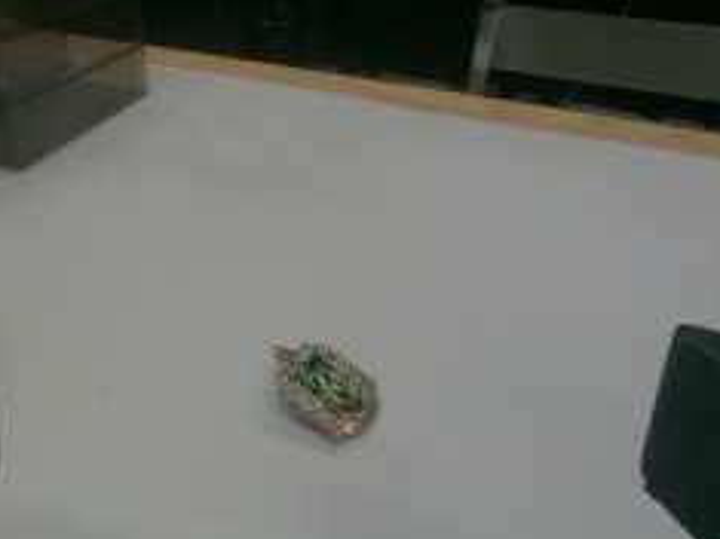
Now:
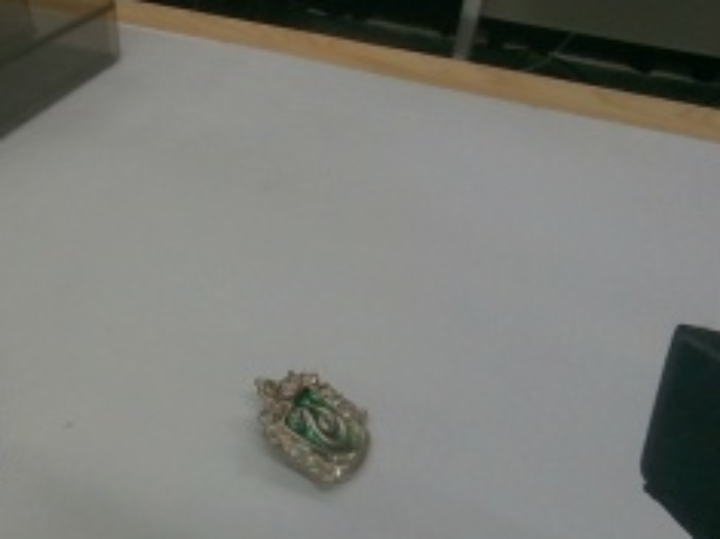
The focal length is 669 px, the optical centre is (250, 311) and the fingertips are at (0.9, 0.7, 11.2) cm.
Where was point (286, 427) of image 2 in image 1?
[301, 387]
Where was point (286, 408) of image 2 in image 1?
[301, 371]
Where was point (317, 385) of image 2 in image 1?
[329, 355]
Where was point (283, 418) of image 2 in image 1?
[298, 379]
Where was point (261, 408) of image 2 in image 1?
[278, 372]
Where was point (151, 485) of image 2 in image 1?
[175, 440]
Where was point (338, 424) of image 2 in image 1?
[349, 387]
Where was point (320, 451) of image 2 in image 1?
[332, 409]
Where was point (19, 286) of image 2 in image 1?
[56, 280]
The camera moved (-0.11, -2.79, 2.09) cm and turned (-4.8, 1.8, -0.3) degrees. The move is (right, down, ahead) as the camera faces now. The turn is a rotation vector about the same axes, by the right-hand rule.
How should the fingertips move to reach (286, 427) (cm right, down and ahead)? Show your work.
Match in image 1: (301, 387)
Lens distortion: small
Without the rotation = (301, 387) rotated by (4.8, -1.8, 0.3) degrees = (279, 331)
Shift in y = 331 - 427 = -96 px
Pixels from centre = 331 - 311 = 20 px
Depth = (focal length * move down - pixels from centre * move ahead) / shift = (669 * (-2.79) - 20 * 2.09) / (-96) = (-1866.51 - 41.8) / (-96) = -1908.31 / (-96) = 19.9 cm
Right of the camera = (x - centre x) * depth / focal length = (286 - 250) * 19.9 / 669 = 1.1 cm
Down from the camera = (y - centre y) * depth / focal length = (427 - 311) * 19.9 / 669 = 3.5 cm
Offset = (right, down, depth) - fingertips = (1.1, 3.5, 19.9) - (0.9, 0.7, 11.2) = (0.2, 2.8, 8.7) cm
Between the fingers? no
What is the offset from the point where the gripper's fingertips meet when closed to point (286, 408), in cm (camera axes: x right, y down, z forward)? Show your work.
Match in image 1: (301, 371)
Lens distortion: small
Without the rotation = (301, 371) rotated by (4.8, -1.8, 0.3) degrees = (280, 315)
Shift in y = 315 - 408 = -93 px
Pixels from centre = 315 - 311 = 4 px
Depth = (focal length * move down - pixels from centre * move ahead) / shift = (669 * (-2.79) - 4 * 2.09) / (-93) = (-1866.51 - 8.36) / (-93) = -1874.87 / (-93) = 20.2 cm
Right of the camera = (x - centre x) * depth / focal length = (286 - 250) * 20.2 / 669 = 1.1 cm
Down from the camera = (y - centre y) * depth / focal length = (408 - 311) * 20.2 / 669 = 2.9 cm
Offset = (right, down, depth) - fingertips = (1.1, 2.9, 20.2) - (0.9, 0.7, 11.2) = (0.2, 2.2, 9.0) cm
Between the fingers? no
